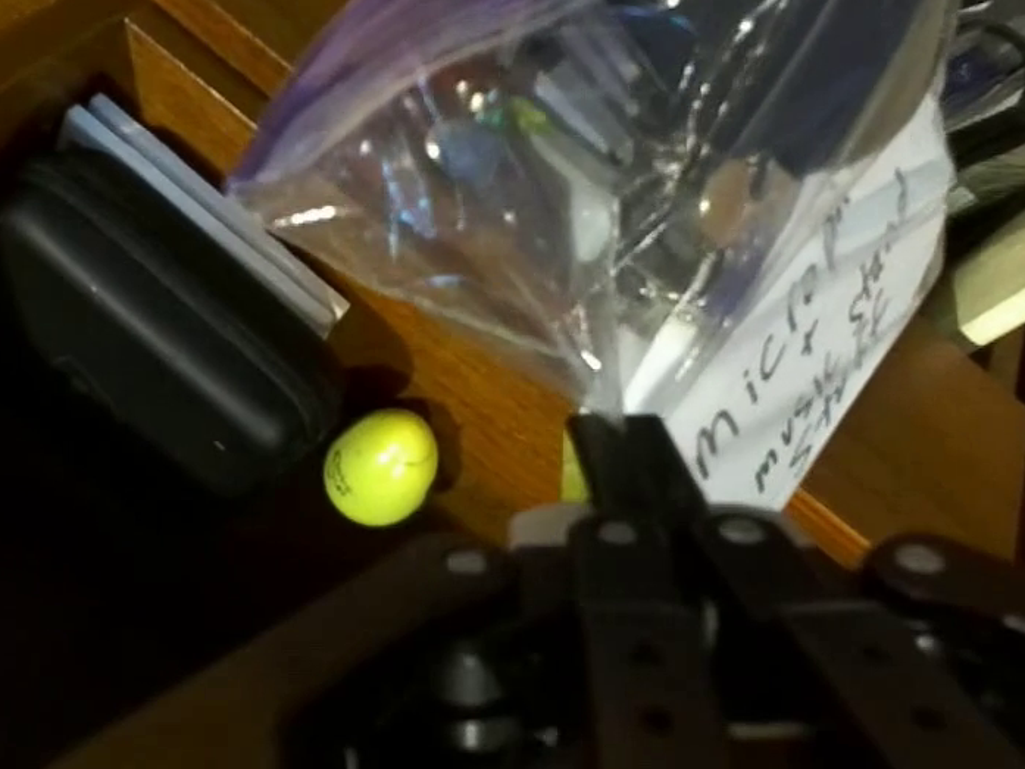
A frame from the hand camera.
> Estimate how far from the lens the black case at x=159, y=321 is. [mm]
316 mm
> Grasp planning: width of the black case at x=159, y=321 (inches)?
2.5 in
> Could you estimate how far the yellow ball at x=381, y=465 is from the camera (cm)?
36.4 cm
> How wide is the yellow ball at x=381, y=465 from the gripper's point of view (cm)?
4.5 cm
